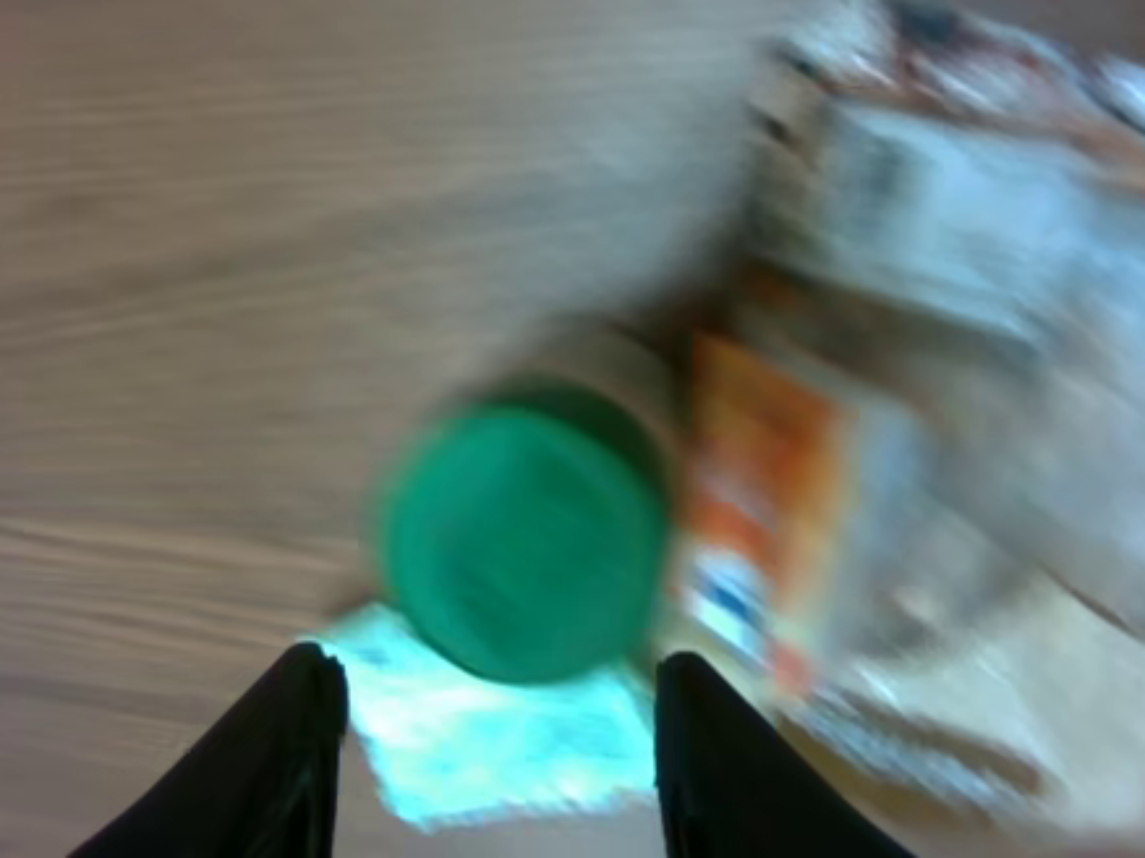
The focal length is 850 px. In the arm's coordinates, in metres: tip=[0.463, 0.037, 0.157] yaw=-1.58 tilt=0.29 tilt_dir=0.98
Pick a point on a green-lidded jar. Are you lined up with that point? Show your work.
Green-lidded jar: at (529, 495)
Spot straight below the gripper: (619, 446)
Gap right in the image ≈ -0.018 m
Gap up in the image ≈ -0.010 m
Image right, in the arm's axes = (cos(yaw), sin(yaw)) = (cos(-1.58), sin(-1.58)) = (-0.009, -1.000)
Image up, in the arm's axes = (-sin(yaw), cos(yaw)) = (1.000, -0.009)
Move = gap right × image right + gap up × image up = -0.018 × (-0.009, -1.000) + (-0.010) × (1.000, -0.009) = (-0.010, 0.018) m
New position = tip + move = (0.463, 0.037) + (-0.010, 0.018) = (0.453, 0.055) m
Length of the move = √((-0.010)² + 0.018²) = 0.021 m
Lined up (within 0.02 m)? 0.021 ≥ 0.02, so no
